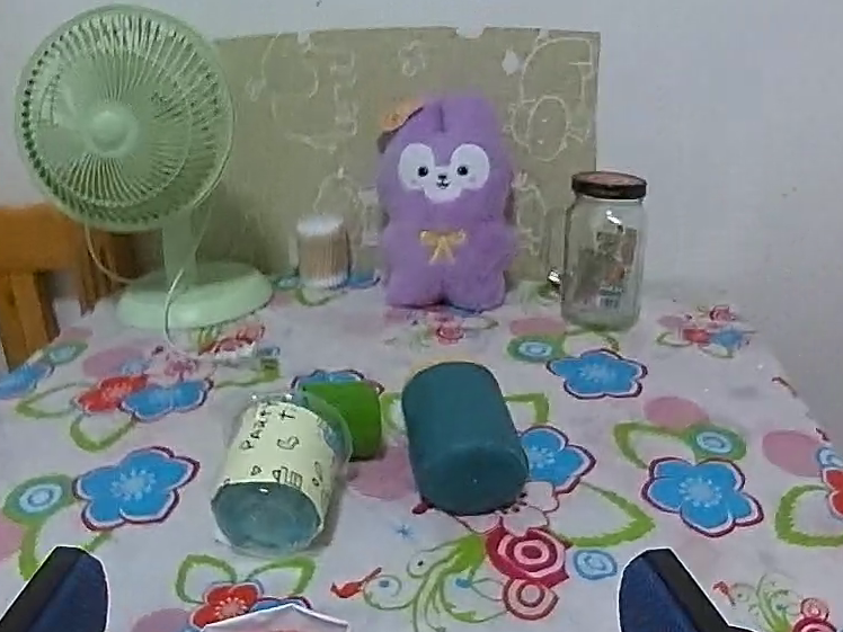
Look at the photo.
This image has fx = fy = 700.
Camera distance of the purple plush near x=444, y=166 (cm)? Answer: About 67.4 cm.
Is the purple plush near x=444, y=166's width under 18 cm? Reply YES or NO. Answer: YES.
